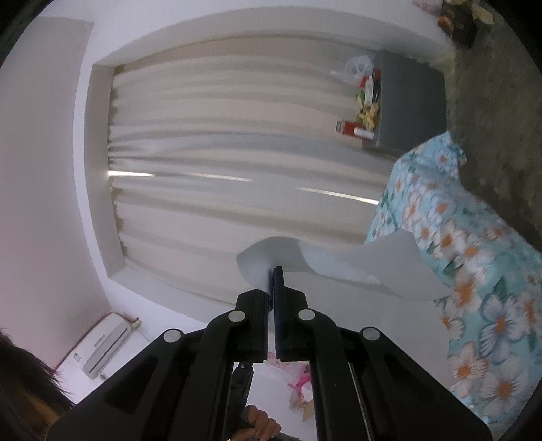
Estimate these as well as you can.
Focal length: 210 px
The 3D distance between the point at (x=329, y=193) and the point at (x=131, y=320) comes to 2.40 m.
From the lens, the point at (x=126, y=101) is about 1.24 m away.
Looking through the camera, the point at (x=282, y=170) is about 1.20 m away.
